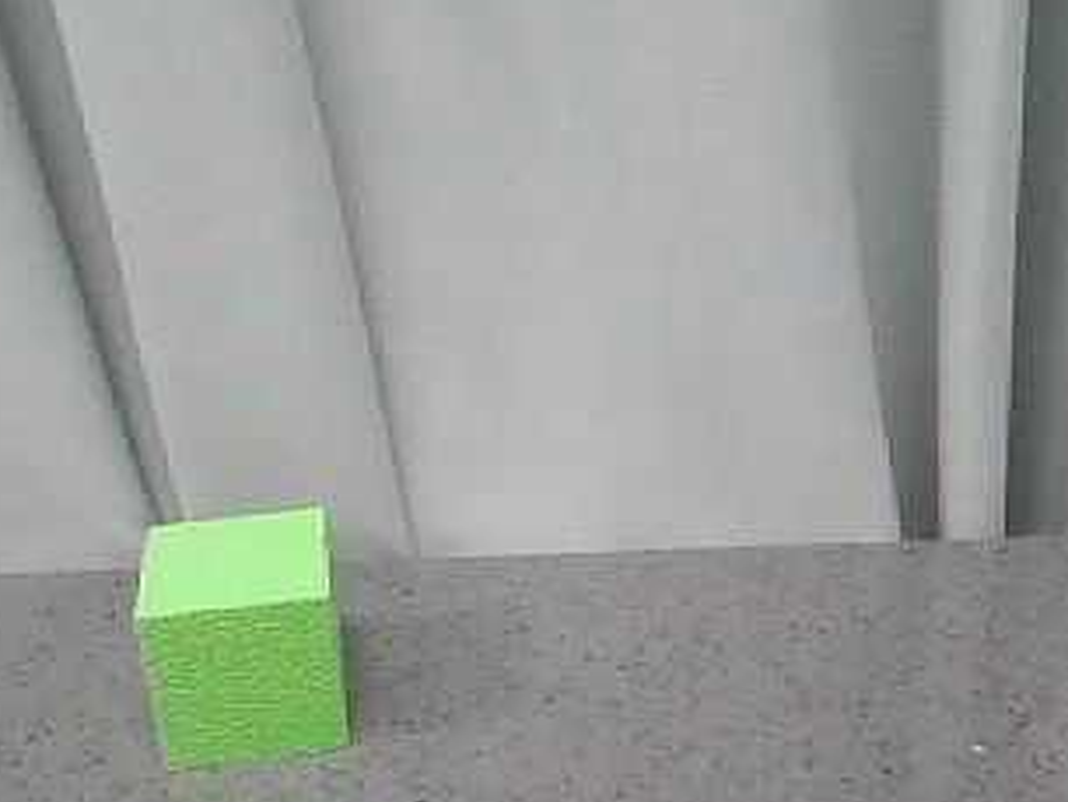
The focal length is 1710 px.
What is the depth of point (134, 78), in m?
0.587
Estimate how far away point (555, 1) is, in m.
0.601
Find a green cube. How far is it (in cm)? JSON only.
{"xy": [239, 607], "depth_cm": 54.4}
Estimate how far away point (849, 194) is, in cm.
62.4
